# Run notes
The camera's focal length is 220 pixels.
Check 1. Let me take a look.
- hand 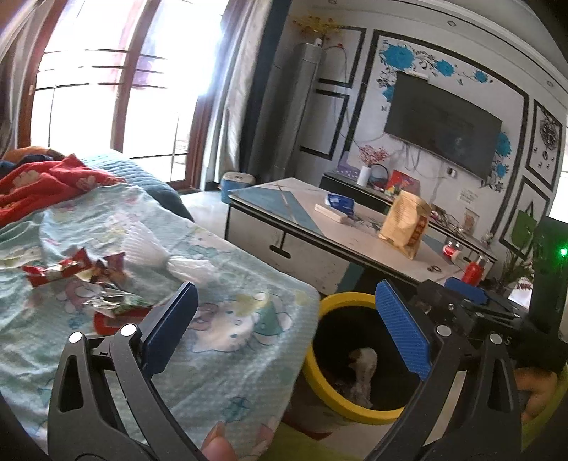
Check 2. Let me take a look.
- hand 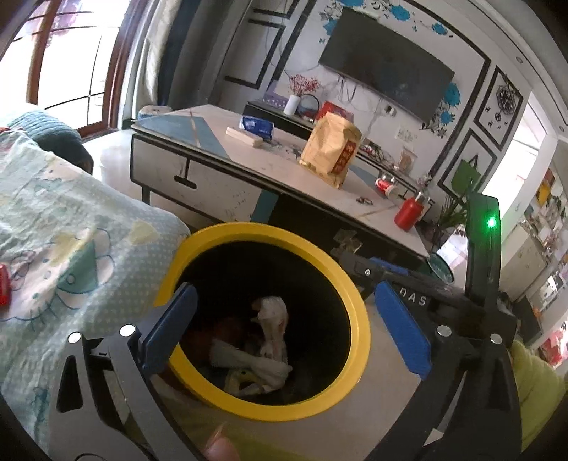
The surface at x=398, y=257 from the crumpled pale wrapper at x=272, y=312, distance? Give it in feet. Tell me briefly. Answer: Around 2.0 ft.
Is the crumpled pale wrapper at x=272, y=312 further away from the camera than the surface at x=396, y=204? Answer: No.
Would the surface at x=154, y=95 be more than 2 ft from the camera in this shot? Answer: Yes.
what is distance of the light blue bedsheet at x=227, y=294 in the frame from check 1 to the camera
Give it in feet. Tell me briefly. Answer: It's roughly 0.9 ft from the lens.
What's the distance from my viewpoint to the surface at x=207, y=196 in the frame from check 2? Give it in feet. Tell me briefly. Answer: It's about 2.6 ft away.
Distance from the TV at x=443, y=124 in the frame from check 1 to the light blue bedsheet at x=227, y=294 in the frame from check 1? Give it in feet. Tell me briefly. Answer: 7.8 ft or so.
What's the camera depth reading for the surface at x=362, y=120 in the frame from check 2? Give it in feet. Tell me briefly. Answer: Around 6.3 ft.
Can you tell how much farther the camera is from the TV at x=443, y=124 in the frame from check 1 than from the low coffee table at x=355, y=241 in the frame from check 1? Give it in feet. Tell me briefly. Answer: The gap is 2.4 ft.
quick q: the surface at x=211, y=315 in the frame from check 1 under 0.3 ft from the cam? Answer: No.
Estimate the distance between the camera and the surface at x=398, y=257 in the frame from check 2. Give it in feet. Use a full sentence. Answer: The camera is 2.5 ft from the surface at x=398, y=257 in the frame from check 2.
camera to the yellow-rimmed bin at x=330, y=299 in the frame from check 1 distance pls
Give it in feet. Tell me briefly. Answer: 1.3 ft.
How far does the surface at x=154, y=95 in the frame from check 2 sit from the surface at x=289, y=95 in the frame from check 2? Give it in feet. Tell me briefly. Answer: 4.3 ft
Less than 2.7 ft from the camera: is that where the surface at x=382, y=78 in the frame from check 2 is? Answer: No.
